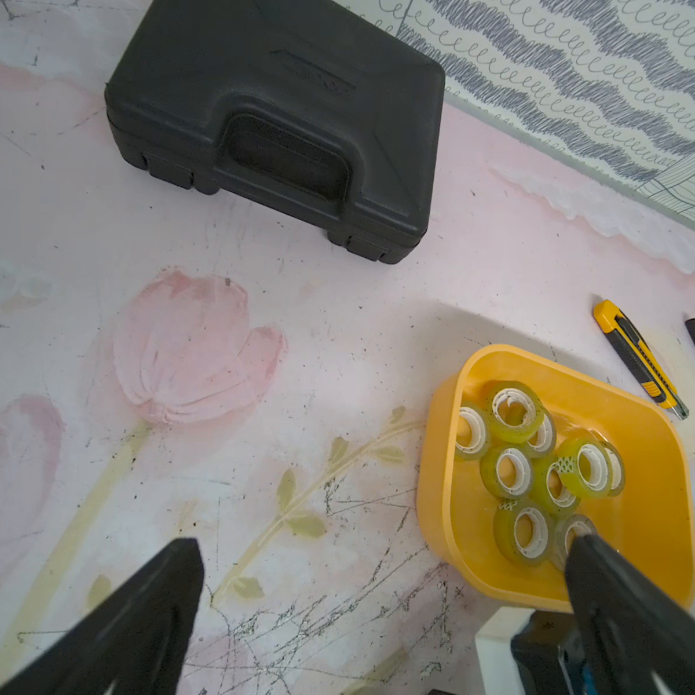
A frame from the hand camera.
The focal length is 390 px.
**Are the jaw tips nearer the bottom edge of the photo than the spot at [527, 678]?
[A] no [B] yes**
A

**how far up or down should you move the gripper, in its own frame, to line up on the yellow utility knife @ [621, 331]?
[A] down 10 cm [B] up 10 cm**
A

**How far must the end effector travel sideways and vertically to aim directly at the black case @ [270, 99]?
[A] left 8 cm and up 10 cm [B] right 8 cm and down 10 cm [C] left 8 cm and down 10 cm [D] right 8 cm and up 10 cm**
A

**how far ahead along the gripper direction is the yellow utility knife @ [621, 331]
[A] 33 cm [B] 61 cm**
A

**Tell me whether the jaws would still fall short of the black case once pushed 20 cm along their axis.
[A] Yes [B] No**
A

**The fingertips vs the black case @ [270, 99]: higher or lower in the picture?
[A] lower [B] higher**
A

